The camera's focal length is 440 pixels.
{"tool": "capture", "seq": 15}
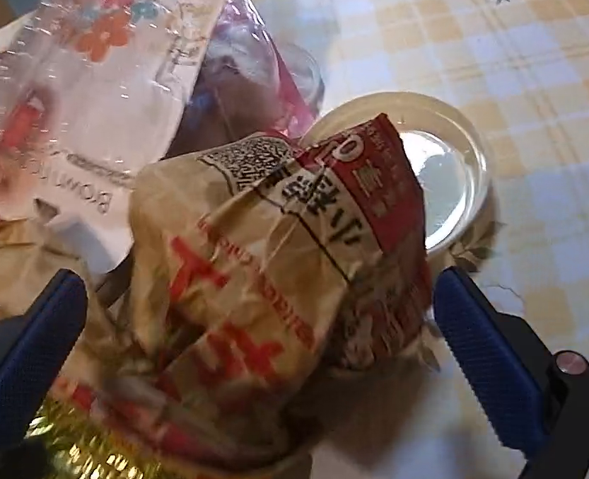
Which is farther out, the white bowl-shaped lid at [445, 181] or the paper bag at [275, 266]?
the white bowl-shaped lid
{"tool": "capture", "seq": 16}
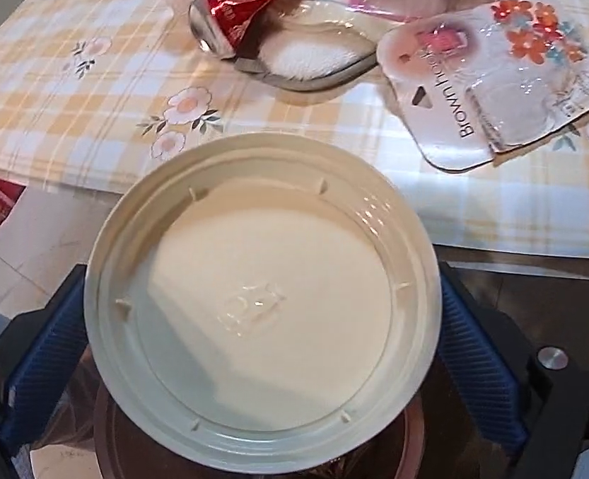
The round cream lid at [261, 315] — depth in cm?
approximately 11.7 cm
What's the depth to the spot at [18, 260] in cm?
approximately 92.4 cm
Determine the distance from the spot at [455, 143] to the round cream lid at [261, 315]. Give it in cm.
approximately 17.9 cm
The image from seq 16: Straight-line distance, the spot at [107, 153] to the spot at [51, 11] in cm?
approximately 35.1 cm
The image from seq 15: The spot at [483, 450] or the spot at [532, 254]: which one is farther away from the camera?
the spot at [532, 254]
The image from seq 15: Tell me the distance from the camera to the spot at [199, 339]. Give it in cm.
approximately 11.8 cm
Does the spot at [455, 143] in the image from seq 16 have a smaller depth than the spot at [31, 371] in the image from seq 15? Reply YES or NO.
NO
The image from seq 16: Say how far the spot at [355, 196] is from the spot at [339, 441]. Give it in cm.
approximately 6.6 cm
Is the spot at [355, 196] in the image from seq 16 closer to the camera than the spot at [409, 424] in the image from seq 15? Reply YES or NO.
YES
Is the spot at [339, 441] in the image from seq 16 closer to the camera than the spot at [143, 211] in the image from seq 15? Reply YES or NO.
YES
